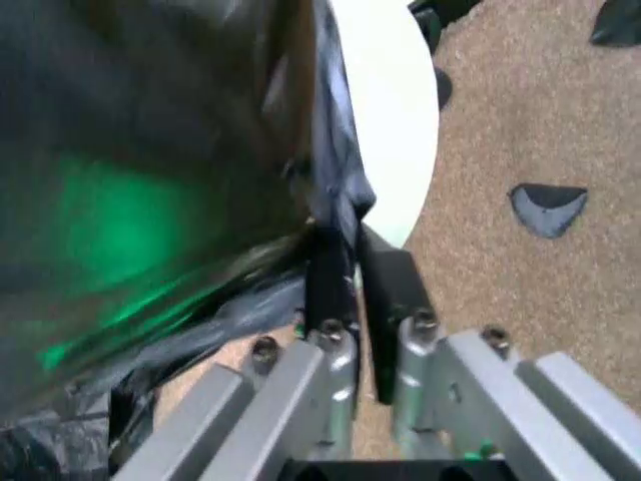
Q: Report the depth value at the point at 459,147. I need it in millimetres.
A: 414
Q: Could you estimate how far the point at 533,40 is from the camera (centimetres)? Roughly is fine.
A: 40
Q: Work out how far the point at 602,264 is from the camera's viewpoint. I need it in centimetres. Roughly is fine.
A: 29
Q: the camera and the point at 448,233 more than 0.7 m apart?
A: Nope.
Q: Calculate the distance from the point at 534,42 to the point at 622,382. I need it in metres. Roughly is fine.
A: 0.31
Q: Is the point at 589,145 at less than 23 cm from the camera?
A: Nope.
